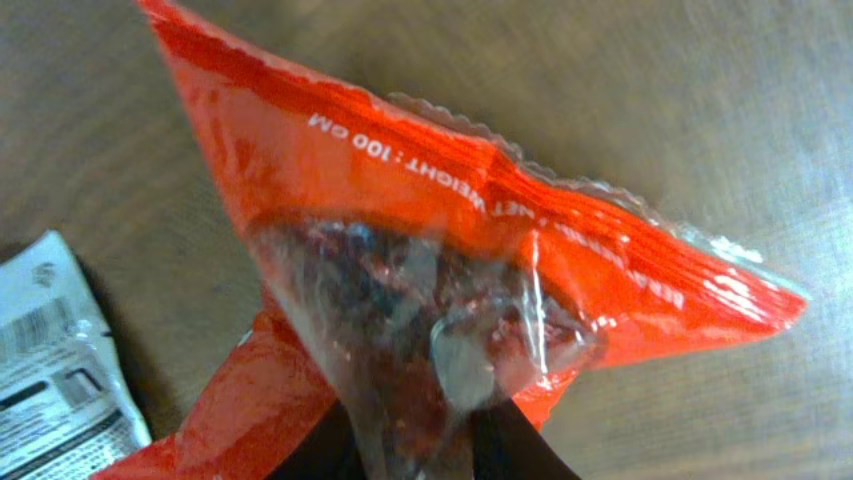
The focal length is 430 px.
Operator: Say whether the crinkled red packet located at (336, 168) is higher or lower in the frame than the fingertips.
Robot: The crinkled red packet located at (336, 168) is higher in the frame.
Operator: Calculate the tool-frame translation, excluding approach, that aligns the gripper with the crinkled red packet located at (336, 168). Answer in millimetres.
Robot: It's 20 mm to the left and 44 mm up.
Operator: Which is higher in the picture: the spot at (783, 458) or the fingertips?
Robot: The fingertips are higher in the picture.
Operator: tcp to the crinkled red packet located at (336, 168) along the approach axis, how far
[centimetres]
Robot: 2.5 cm more.
